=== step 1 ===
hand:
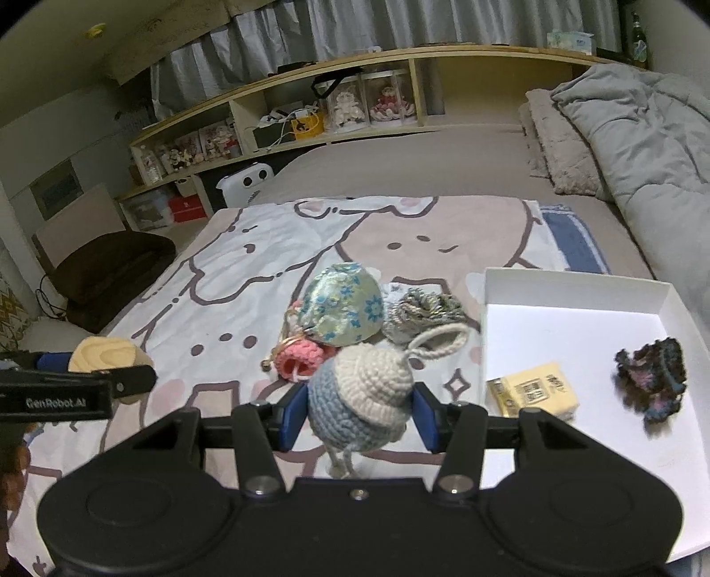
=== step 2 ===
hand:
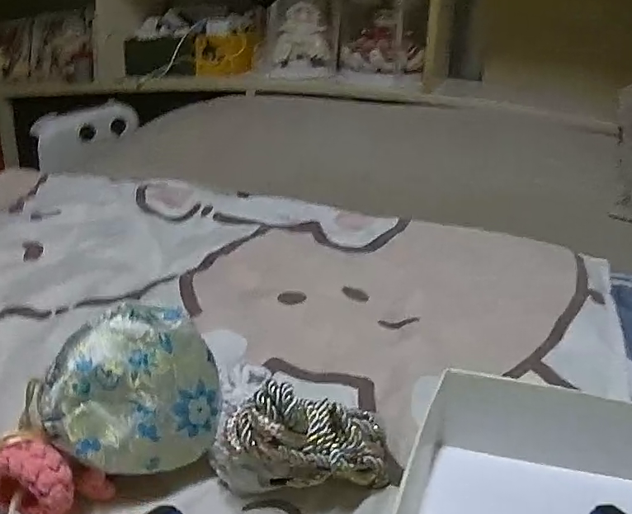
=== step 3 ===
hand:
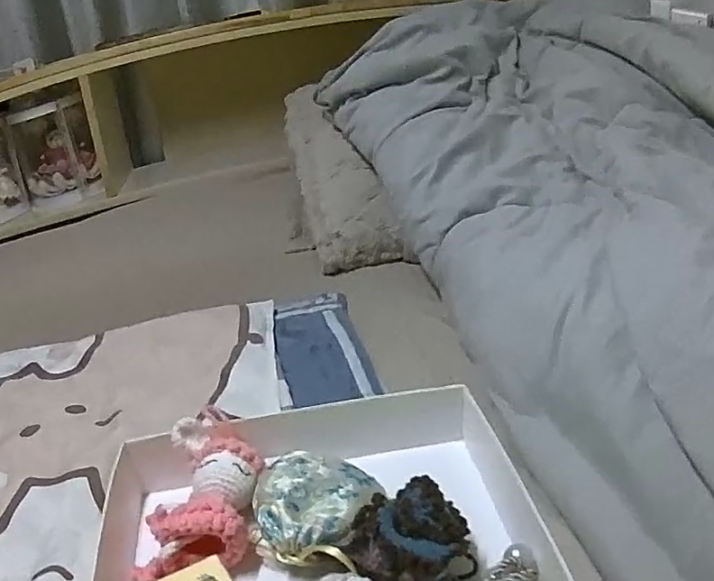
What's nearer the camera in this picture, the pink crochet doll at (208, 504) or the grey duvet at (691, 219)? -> the pink crochet doll
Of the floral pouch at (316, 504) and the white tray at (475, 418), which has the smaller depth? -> the floral pouch
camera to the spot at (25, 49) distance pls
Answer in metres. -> roughly 1.330 meters
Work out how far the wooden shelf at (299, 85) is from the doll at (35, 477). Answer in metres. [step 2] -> roughly 0.988 meters
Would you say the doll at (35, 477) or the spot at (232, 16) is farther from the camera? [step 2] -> the spot at (232, 16)
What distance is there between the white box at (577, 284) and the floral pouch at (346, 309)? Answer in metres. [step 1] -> roughly 0.271 meters
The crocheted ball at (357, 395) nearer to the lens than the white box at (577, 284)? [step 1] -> yes
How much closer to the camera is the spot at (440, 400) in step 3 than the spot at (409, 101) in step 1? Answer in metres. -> 0.469 meters
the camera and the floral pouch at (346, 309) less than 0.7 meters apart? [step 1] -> yes
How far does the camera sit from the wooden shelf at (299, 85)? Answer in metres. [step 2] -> roughly 1.142 meters
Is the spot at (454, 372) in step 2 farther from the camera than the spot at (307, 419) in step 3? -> no
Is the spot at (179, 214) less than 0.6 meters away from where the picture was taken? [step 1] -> no
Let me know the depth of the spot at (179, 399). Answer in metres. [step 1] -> roughly 0.341 meters
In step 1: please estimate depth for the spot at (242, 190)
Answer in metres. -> roughly 1.096 meters
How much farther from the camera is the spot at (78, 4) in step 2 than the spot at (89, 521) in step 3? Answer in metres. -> 0.904 meters
